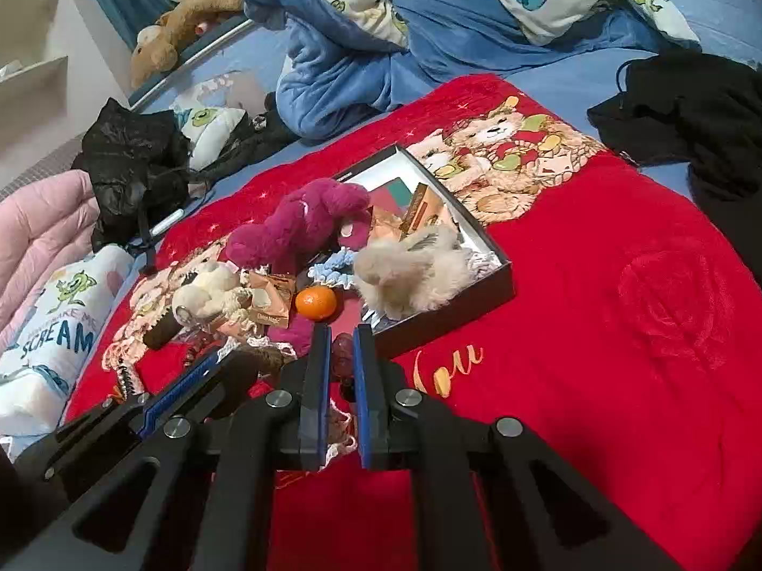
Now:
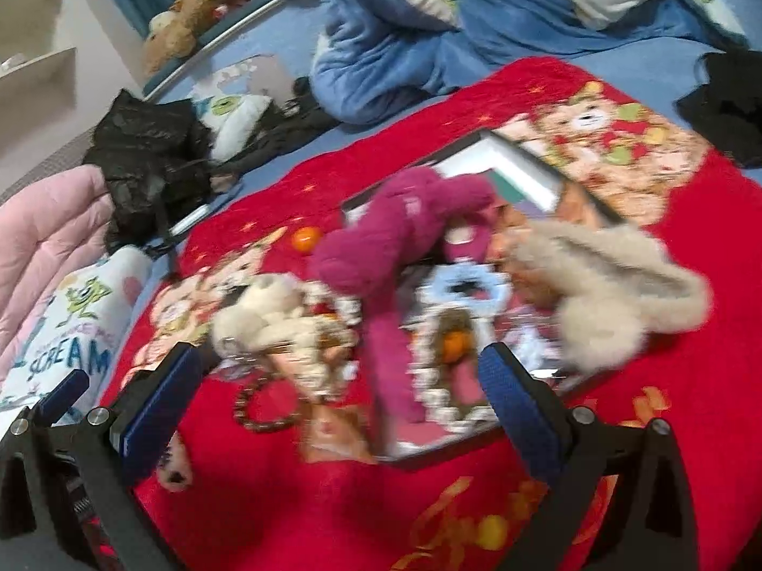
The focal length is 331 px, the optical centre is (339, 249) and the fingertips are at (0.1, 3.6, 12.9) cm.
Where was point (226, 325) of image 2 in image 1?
[180, 297]
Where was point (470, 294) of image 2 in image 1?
[347, 273]
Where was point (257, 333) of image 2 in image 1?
[203, 304]
